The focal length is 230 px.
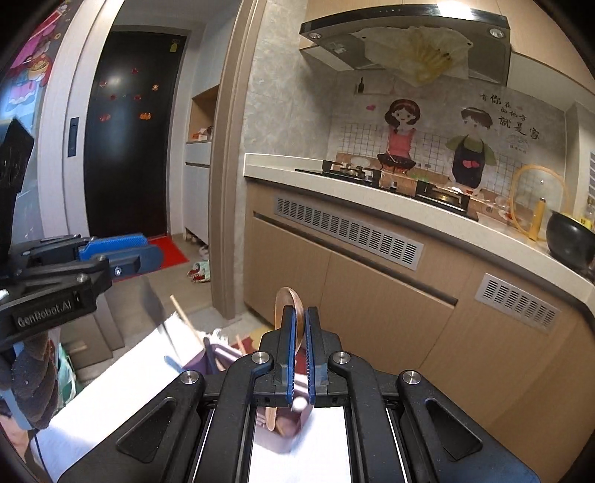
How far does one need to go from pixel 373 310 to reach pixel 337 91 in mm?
1290

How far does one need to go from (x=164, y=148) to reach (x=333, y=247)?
203.9 centimetres

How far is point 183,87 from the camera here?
5.143 ft

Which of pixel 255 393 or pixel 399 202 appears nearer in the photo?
pixel 255 393

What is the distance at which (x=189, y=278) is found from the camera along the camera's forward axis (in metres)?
1.555

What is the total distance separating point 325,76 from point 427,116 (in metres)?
0.646

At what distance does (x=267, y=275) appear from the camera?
1.066m

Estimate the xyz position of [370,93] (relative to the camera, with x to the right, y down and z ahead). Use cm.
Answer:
(41.3, -91.5, 104.0)

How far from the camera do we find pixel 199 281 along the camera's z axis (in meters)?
1.533

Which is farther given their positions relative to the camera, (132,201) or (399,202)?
(132,201)

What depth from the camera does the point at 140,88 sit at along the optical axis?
1346mm

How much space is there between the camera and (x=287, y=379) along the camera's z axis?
76mm

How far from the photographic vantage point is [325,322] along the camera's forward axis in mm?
872

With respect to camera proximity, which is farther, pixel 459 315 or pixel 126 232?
pixel 126 232

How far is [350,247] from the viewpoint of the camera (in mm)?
723

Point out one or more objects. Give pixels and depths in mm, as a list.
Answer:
- white tabletop [123, 375]: 310 mm

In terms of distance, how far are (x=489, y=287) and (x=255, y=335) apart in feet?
3.598

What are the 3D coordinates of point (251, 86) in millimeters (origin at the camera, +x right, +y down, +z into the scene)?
(-207, -735, 807)
